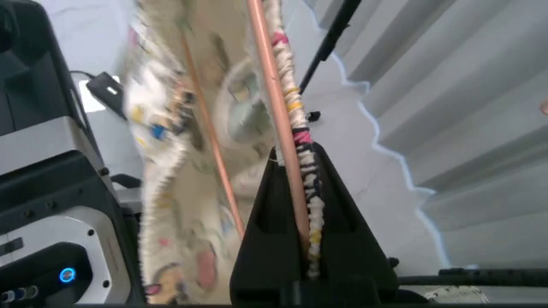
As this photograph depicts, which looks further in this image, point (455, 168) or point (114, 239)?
point (455, 168)

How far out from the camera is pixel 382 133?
52.16 inches

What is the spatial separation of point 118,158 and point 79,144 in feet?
2.357

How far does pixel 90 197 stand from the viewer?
0.344 metres

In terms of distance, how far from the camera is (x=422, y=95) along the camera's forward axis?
112.5 centimetres

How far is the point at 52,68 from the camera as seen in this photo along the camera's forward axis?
375mm

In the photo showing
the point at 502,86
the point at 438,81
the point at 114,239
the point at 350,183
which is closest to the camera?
the point at 114,239

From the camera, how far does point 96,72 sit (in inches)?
43.20

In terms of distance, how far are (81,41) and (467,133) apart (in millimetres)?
1569

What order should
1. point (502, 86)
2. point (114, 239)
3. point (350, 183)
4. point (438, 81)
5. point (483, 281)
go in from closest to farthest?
point (114, 239) < point (483, 281) < point (502, 86) < point (438, 81) < point (350, 183)

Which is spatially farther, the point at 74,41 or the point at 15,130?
the point at 74,41

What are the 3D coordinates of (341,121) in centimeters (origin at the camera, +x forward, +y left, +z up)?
(133.5, -33.0, 15.7)

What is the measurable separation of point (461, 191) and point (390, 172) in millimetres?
289

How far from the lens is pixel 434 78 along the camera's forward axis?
1.063 meters

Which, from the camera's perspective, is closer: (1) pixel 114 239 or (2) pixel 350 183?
(1) pixel 114 239

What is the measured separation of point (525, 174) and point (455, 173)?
243 millimetres

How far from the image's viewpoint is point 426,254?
1.160m

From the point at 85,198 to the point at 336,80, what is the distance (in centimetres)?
129.3

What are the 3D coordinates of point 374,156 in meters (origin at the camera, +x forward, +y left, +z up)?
(1.296, -0.478, -0.008)

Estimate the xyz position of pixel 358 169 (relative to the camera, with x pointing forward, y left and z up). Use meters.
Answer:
(1.255, -0.388, -0.070)

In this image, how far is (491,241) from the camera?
100.1cm

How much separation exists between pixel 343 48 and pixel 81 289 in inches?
57.51

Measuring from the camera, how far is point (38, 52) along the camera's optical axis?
37.7 cm
